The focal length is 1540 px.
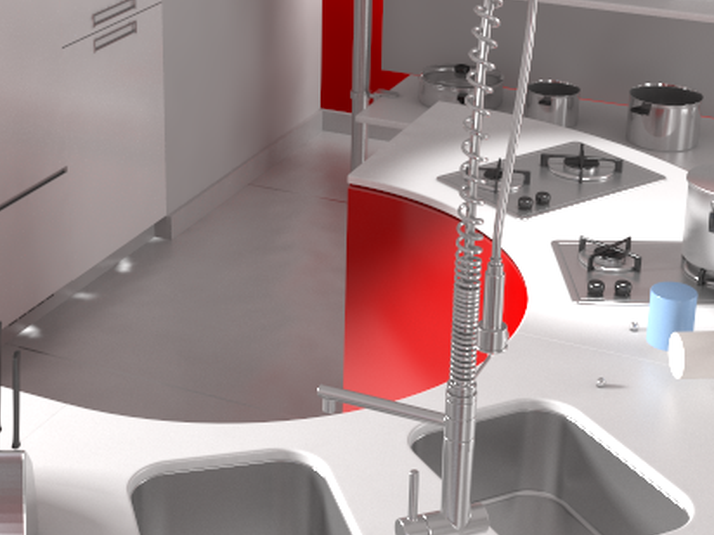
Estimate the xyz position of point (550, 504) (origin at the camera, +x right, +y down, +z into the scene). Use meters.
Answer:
(0.33, 0.40, 2.70)

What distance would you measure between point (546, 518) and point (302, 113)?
3.80m

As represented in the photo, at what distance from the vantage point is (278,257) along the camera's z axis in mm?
5274

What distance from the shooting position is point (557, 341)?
2.85 metres

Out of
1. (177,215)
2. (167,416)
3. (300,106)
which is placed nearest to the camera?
(167,416)

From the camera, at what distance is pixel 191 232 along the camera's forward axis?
544 cm

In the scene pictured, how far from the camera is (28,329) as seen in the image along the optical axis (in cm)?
473

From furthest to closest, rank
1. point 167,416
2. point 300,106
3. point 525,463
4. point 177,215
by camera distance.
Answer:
point 300,106 → point 177,215 → point 167,416 → point 525,463

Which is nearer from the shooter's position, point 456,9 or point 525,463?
point 525,463

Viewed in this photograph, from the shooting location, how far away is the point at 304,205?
18.7 ft

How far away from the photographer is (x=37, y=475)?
7.83 ft

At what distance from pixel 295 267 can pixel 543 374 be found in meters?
2.53

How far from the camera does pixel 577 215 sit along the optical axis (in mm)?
3392

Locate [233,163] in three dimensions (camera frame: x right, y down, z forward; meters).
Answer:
(-0.47, -0.39, 5.76)

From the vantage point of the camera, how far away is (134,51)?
4.92m

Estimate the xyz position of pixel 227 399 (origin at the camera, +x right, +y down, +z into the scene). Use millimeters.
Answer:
(-368, 371, 4387)

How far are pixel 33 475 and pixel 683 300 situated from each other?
46.8 inches

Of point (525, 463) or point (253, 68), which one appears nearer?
point (525, 463)

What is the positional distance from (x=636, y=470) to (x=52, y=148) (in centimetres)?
258

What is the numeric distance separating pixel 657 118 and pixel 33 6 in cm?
206

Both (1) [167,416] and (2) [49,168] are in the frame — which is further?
(2) [49,168]

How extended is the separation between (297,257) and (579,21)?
1.34 meters

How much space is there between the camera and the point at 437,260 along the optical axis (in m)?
3.51
